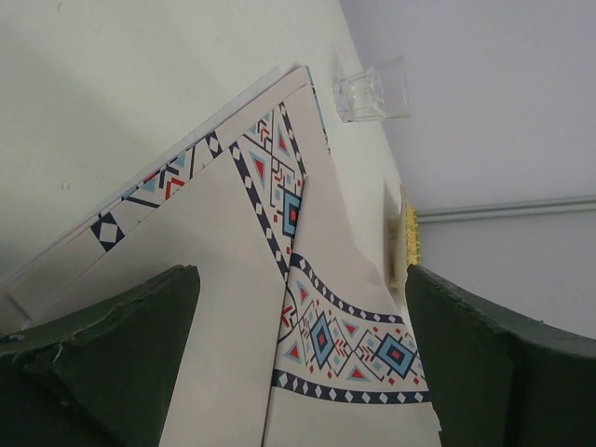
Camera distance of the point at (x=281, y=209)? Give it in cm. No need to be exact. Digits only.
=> 25
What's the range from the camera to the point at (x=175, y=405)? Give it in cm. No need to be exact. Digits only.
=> 15
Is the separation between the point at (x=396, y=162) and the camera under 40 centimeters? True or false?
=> false
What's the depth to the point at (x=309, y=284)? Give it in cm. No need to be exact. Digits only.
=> 28
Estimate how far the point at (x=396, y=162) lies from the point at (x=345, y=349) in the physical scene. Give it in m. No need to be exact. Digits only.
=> 0.52
